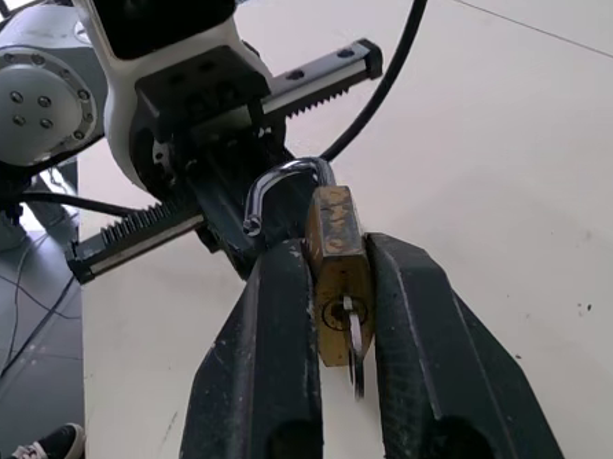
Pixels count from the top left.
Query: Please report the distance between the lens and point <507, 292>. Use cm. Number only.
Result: 23.9
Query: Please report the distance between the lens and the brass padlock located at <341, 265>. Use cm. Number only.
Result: 8.7
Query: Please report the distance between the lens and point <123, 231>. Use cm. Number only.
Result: 17.7
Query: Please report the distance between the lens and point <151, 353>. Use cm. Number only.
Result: 27.4
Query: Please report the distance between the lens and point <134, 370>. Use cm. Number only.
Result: 27.0
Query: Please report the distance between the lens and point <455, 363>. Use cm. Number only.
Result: 6.6
